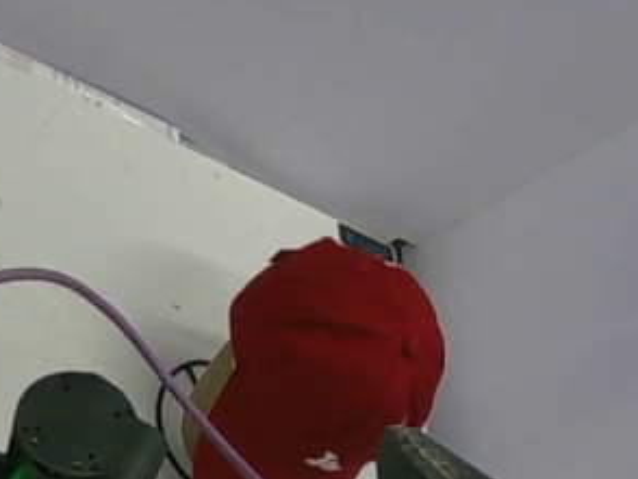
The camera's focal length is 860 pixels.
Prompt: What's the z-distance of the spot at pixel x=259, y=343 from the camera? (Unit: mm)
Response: 674 mm from the camera.

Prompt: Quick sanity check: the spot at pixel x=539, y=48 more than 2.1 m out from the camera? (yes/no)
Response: No

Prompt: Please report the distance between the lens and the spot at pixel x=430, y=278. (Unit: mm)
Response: 1238 mm.

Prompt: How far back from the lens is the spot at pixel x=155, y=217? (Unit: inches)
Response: The camera is 35.4 in from the spot at pixel x=155, y=217.

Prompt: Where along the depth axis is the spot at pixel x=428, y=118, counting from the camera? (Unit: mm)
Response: It's roughly 1049 mm from the lens.

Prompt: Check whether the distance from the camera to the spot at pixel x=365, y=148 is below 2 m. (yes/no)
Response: Yes

